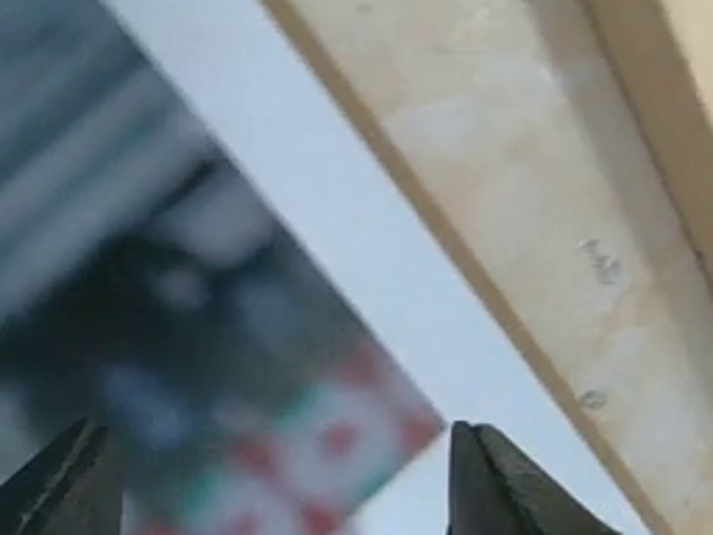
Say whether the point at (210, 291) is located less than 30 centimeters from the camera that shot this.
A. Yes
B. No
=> A
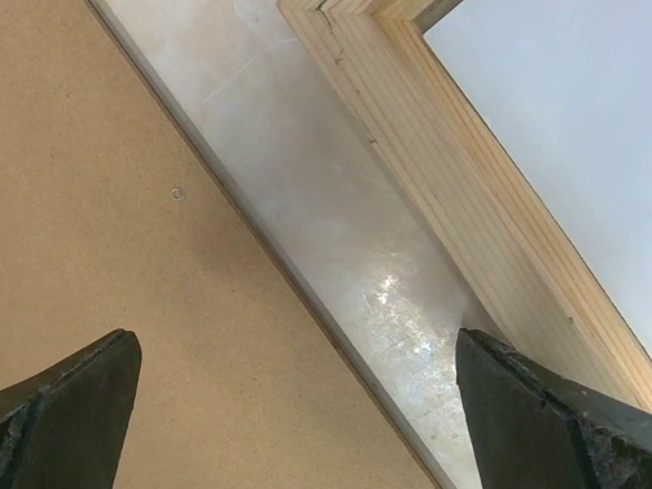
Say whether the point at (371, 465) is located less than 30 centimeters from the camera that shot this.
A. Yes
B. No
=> A
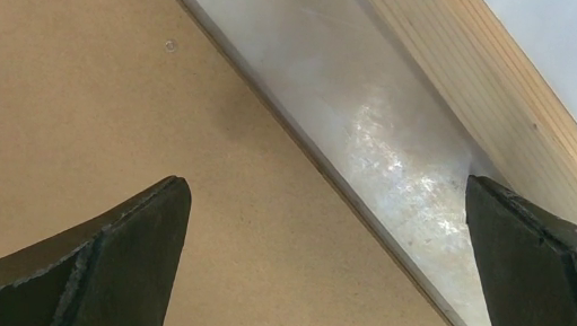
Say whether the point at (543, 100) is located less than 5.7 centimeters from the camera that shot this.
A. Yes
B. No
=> B
